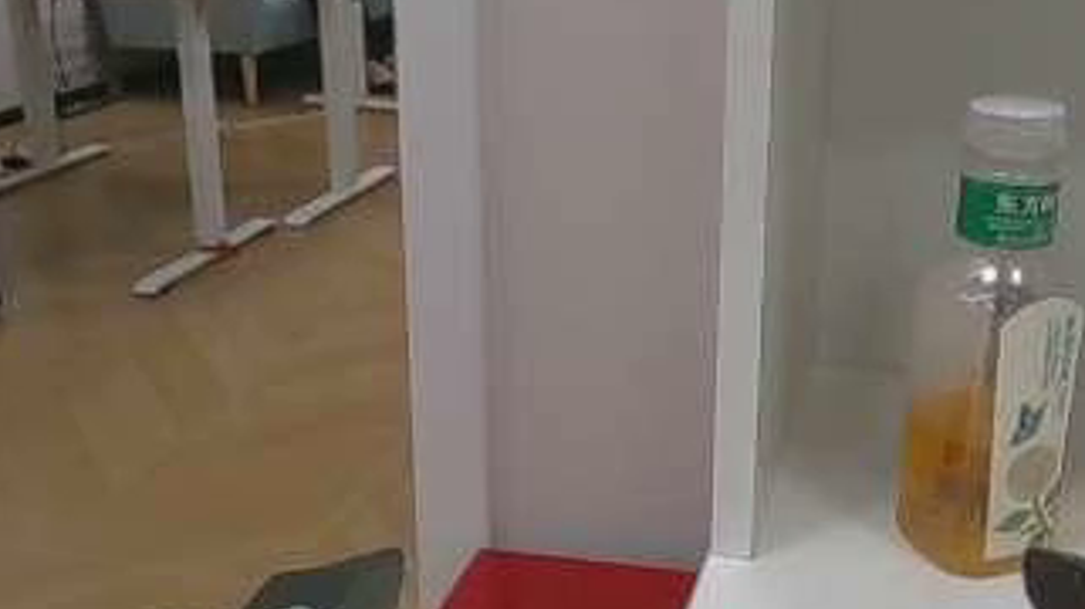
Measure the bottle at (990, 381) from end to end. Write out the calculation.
Physical size ≈ 20.4 cm
Opposite edges: (965, 574), (1029, 98)
Size in the image = sqrt((1029 - 965)^2 + (574 - 98)^2) = 480 px
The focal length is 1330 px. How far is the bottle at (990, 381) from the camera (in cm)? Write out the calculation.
Depth = focal length * physical size / size in the image = 1330 * 20.4 / 480 = 56.5 cm
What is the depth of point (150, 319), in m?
2.884
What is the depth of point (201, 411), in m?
2.464
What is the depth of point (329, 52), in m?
3.752
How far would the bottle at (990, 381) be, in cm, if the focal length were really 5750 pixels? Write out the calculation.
Depth = focal length * physical size / size in the image = 5750 * 20.4 / 480 = 244.4 cm
